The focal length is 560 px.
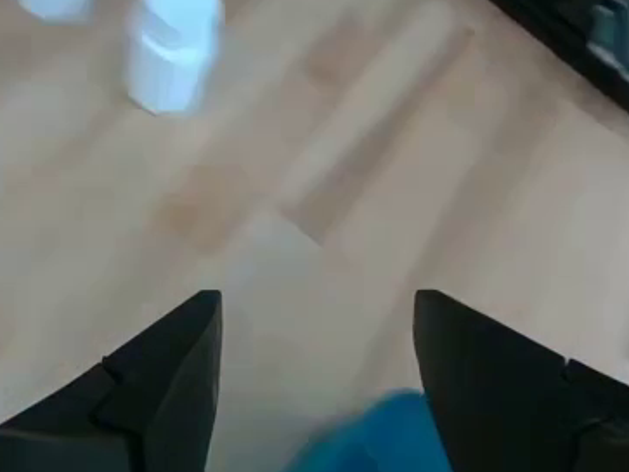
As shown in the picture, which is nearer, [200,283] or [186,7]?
[186,7]

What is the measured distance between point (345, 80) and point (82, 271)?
20.8cm

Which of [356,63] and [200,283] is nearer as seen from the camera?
[200,283]

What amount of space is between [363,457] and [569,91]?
0.337m

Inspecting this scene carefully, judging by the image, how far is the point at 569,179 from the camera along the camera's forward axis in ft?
1.370

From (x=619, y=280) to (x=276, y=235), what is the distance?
0.247 metres

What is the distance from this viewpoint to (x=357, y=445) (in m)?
0.280

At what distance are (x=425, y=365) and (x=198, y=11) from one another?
21.4cm

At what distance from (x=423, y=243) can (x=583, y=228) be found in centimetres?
13.5

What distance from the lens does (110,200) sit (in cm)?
28.0

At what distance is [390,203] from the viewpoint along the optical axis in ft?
1.142

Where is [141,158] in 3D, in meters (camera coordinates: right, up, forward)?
(-0.093, 0.041, 0.295)

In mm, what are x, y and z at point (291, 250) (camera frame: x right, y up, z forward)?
(-13, -8, 310)

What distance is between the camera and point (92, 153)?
0.285 metres

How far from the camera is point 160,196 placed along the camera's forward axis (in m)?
0.292

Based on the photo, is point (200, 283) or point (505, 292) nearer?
point (200, 283)

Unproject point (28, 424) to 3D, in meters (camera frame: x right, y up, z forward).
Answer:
(-0.031, -0.020, 0.059)

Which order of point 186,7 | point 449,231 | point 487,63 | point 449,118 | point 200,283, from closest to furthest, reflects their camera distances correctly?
1. point 186,7
2. point 200,283
3. point 449,231
4. point 449,118
5. point 487,63

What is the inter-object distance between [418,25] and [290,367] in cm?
27.4

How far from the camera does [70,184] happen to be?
0.903ft

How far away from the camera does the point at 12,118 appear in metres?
0.276

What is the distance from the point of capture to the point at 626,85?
1.494 ft

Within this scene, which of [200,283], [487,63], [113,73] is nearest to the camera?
[200,283]
